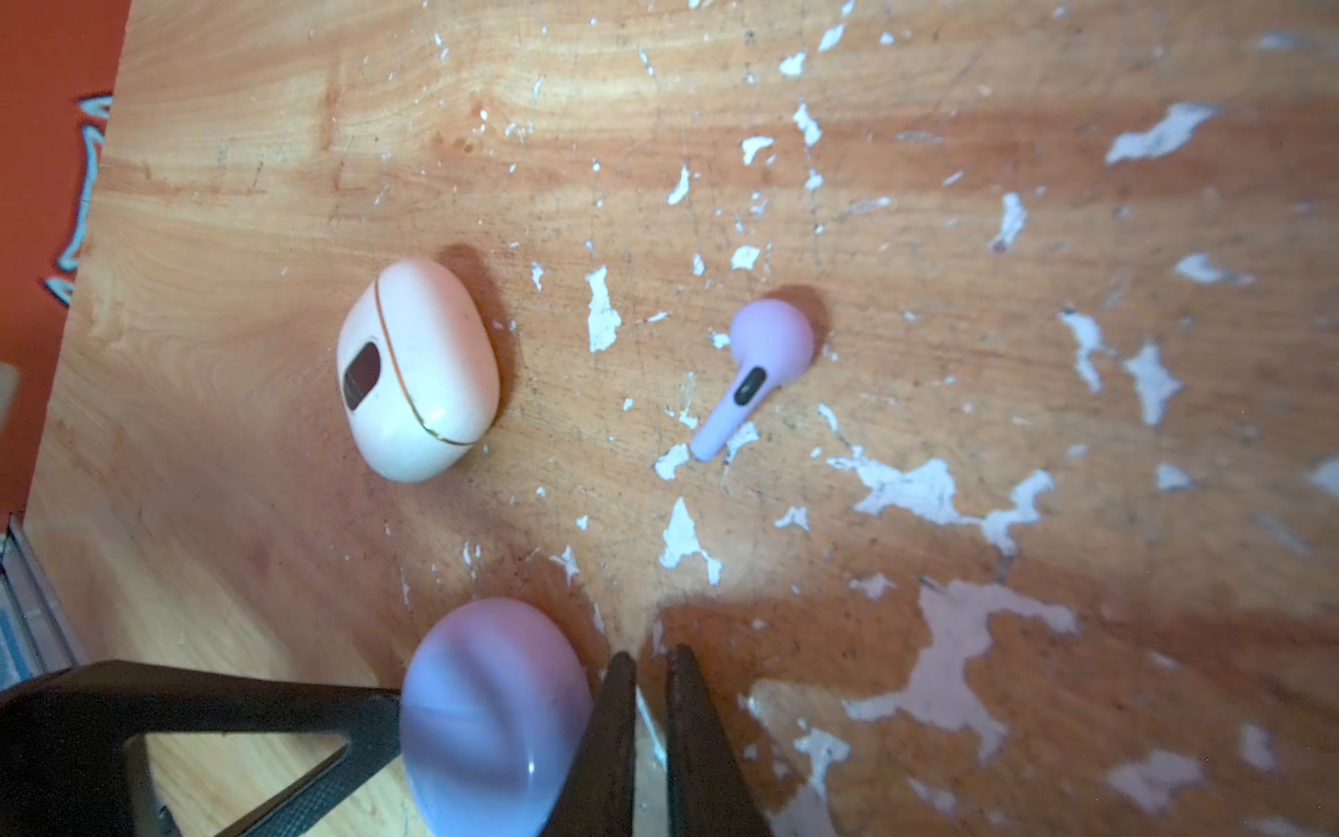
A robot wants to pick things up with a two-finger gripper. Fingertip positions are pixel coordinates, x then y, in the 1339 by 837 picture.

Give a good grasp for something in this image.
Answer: [[727, 238], [788, 538]]

